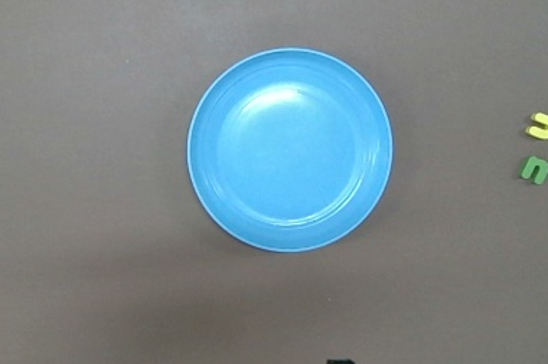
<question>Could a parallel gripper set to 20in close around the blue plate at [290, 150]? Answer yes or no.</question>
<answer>yes</answer>
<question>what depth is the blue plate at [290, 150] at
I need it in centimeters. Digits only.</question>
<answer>55.5</answer>
